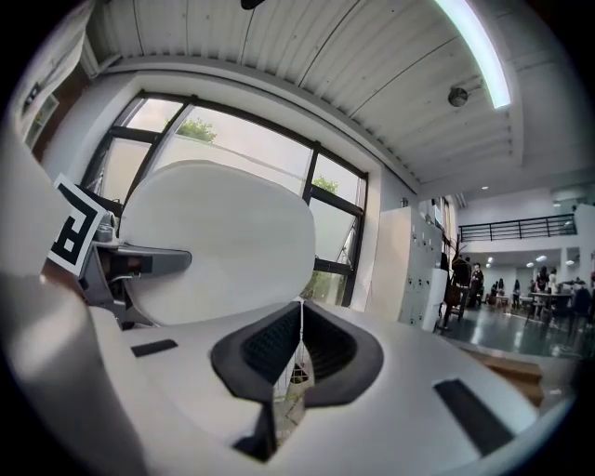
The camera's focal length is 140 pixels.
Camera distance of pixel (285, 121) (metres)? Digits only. 1.397
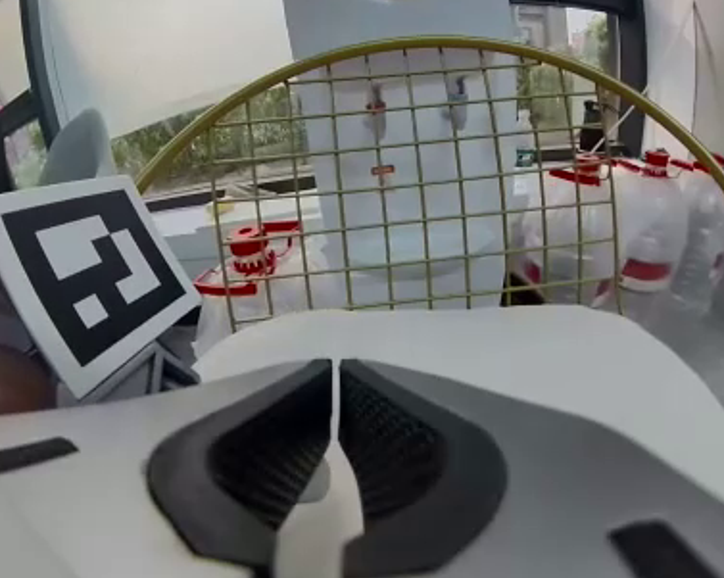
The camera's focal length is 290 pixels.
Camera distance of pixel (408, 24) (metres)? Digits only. 0.261
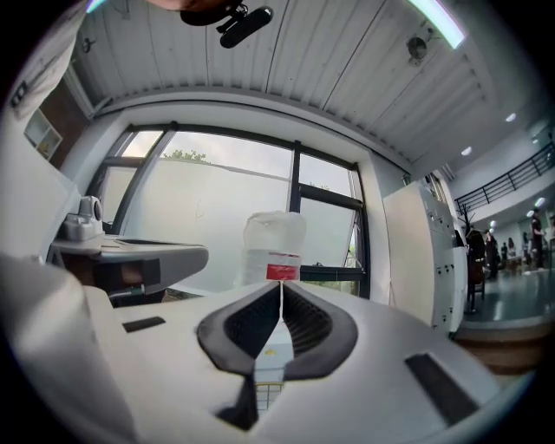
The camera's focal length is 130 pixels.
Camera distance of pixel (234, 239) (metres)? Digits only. 1.125
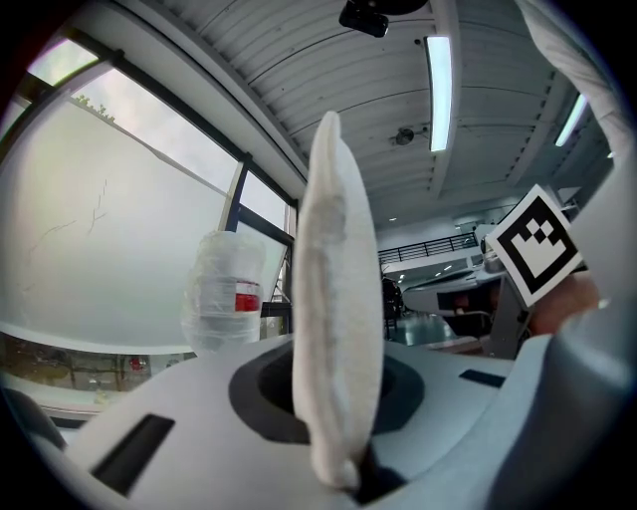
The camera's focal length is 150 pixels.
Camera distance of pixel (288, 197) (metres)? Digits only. 2.027
